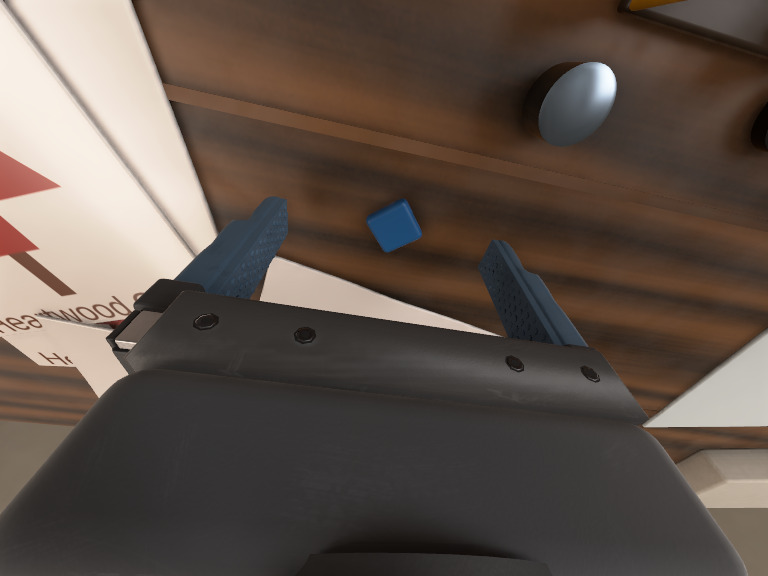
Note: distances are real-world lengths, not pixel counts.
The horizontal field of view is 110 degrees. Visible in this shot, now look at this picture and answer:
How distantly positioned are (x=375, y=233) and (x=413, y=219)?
0.076 ft

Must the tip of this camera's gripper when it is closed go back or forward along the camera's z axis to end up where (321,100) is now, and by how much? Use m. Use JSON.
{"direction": "back", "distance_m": 0.027}

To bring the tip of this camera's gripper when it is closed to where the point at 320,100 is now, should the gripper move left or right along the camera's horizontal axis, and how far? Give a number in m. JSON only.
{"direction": "left", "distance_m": 0.032}

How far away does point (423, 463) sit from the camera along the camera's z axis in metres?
0.04

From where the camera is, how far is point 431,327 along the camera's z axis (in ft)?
0.23

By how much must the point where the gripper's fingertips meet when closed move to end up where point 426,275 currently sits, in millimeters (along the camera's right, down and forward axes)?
(26, 20, 36)

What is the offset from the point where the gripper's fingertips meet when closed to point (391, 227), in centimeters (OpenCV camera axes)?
(0.1, -0.6, 0.4)

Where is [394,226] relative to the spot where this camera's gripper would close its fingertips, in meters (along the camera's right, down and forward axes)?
(0.002, -0.006, 0.004)

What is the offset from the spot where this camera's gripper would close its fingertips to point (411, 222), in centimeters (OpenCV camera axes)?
(1.2, -0.8, 0.2)

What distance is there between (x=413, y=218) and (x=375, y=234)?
0.078 feet

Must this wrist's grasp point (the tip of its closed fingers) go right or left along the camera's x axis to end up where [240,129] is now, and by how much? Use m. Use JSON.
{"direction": "left", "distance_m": 0.073}

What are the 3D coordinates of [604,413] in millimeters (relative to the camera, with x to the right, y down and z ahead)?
(49, 28, 60)

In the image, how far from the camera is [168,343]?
52 millimetres

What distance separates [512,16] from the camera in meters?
0.10

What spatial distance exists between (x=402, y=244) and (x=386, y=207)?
0.02 metres

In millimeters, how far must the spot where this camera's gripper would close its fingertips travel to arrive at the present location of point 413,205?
23

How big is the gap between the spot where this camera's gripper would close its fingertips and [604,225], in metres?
0.13

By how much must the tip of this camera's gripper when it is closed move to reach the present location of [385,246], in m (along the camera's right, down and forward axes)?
(-0.003, 0.004, 0.013)

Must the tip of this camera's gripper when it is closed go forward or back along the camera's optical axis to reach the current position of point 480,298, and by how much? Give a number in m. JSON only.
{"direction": "forward", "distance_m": 0.050}

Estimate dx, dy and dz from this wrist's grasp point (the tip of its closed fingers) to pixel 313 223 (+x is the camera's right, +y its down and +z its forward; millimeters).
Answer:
(-46, -10, 12)
